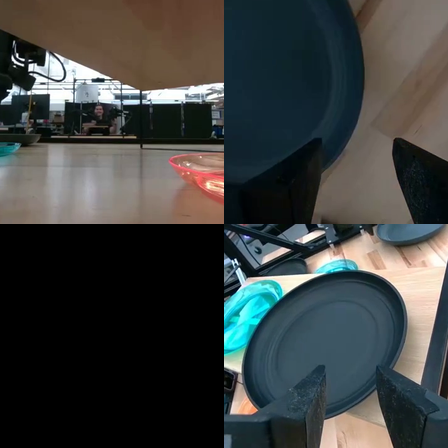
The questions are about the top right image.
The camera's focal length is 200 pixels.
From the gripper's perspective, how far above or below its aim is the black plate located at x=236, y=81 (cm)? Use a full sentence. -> In the tool frame, the up-or-down offset from the tool line to the black plate located at x=236, y=81 is 2.5 centimeters up.
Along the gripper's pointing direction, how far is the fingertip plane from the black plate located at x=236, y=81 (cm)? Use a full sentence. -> Along where the gripper points, the separation between its tips and the black plate located at x=236, y=81 is 6.0 centimeters.
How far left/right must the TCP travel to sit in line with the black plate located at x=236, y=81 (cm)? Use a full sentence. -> Measured left/right from the fingertips, the black plate located at x=236, y=81 sits 9.4 centimeters left.
